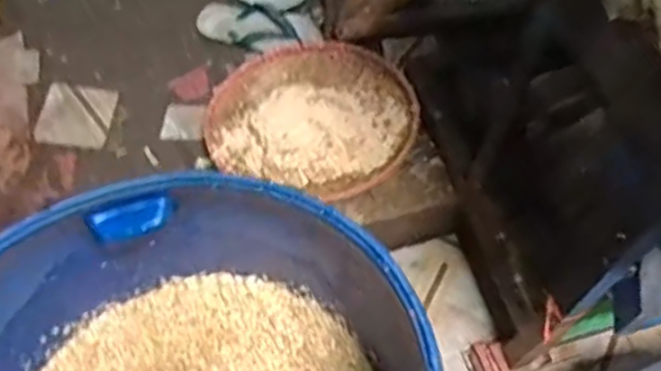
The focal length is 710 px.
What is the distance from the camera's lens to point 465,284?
1348mm

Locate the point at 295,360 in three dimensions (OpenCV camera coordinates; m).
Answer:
(-0.055, 0.279, 1.130)

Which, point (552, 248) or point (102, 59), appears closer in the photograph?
point (552, 248)

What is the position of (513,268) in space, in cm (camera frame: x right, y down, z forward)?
(29.1, 13.2, 112.5)

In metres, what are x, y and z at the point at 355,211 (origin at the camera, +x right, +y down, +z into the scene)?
(0.044, 0.045, 1.252)

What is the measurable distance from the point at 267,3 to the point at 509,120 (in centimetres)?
64.5

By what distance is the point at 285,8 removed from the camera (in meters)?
1.483

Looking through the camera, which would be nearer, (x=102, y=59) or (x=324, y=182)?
(x=324, y=182)

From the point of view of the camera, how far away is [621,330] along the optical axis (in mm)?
944

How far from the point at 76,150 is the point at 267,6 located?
48.7 cm

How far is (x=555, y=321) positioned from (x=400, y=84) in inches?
21.35

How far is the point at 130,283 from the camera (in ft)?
3.616

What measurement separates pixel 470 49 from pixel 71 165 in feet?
2.562

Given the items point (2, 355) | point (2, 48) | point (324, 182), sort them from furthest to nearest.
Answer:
point (2, 48), point (324, 182), point (2, 355)

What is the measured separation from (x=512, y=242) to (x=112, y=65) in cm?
87.6

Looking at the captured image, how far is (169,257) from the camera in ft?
3.438

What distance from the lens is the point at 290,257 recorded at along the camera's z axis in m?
0.986

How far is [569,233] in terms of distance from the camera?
102.4 cm

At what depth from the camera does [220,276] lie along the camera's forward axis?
1131mm

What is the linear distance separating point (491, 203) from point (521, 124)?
165 mm

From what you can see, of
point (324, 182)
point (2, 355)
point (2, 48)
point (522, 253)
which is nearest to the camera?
point (2, 355)

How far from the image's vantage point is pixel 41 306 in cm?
102.8
